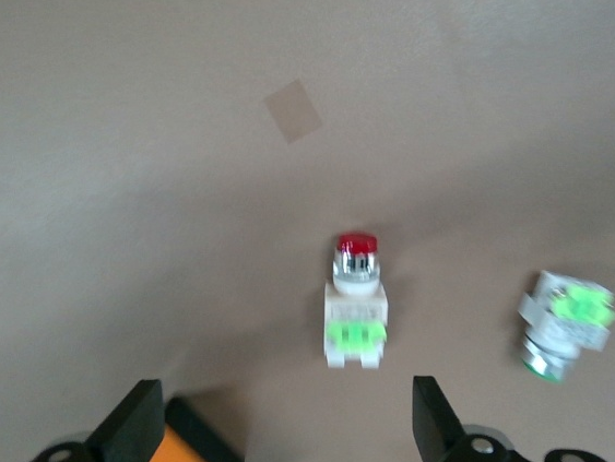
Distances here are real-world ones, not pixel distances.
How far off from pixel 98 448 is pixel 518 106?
0.831 feet

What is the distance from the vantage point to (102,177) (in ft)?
0.85

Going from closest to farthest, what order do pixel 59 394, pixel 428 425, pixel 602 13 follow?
pixel 428 425
pixel 602 13
pixel 59 394

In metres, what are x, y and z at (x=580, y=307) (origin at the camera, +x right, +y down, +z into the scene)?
(0.162, 0.045, 0.245)

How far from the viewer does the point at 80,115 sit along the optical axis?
0.25 m

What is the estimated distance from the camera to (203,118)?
0.814ft

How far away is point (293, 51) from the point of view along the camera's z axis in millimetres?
236

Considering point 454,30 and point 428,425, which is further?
point 454,30

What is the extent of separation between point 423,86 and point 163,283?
0.662ft

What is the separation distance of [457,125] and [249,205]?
132mm

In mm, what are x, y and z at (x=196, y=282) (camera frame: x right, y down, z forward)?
(-72, 33, 277)

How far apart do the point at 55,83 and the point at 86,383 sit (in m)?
0.20

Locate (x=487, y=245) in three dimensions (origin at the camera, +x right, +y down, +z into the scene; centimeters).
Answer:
(11.3, 0.9, 26.3)

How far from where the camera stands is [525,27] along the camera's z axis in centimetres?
22.8

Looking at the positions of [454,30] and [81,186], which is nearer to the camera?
[454,30]

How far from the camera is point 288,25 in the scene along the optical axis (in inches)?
9.17

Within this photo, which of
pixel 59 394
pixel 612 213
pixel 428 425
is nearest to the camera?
pixel 428 425

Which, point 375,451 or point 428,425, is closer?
point 428,425

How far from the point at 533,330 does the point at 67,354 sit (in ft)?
1.02

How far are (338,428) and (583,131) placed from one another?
25.2 centimetres

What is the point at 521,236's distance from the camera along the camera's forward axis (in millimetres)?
260

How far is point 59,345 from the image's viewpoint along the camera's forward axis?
29.4 centimetres

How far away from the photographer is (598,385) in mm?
287
